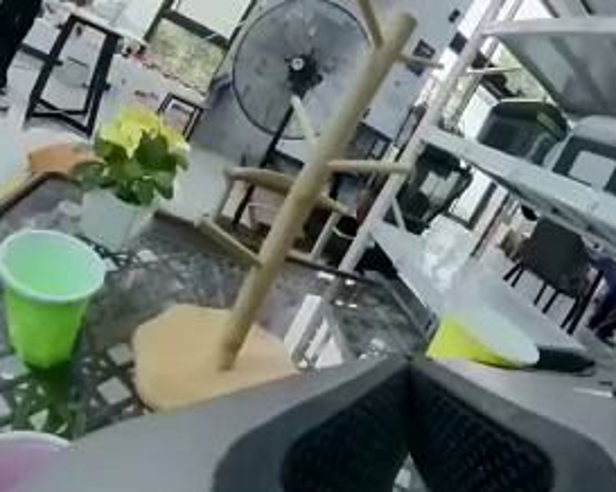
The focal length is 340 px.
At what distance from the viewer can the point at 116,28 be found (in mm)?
1909

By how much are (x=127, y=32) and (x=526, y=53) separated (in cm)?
240.0

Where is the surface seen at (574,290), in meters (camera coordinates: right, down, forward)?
(1.606, 0.332, 1.698)

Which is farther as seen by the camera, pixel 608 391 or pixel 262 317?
pixel 262 317

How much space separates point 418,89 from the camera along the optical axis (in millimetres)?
4058

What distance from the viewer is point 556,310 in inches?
81.67

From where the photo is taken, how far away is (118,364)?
0.949 feet

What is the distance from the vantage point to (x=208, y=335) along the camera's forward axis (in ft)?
1.12

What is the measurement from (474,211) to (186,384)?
5.71 meters

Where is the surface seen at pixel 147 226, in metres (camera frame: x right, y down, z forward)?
(-0.229, -0.023, 0.489)

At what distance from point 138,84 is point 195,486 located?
3.88m

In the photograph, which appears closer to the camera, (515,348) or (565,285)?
(515,348)

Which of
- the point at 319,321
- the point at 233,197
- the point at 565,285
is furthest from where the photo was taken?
the point at 233,197

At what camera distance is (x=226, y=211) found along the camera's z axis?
2.38 m

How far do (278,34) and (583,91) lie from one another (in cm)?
149.7

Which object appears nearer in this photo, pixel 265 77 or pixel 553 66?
pixel 553 66

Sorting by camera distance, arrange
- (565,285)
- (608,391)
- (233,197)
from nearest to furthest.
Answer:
(608,391)
(565,285)
(233,197)

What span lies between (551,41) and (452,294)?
79.9 centimetres

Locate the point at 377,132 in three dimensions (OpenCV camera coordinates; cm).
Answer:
(85.8, -145.7, 412.2)

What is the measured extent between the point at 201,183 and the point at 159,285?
2345mm

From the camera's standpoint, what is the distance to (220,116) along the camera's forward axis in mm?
3394

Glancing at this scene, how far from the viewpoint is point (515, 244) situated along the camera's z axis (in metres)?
4.82

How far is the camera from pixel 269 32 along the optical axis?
5.332ft
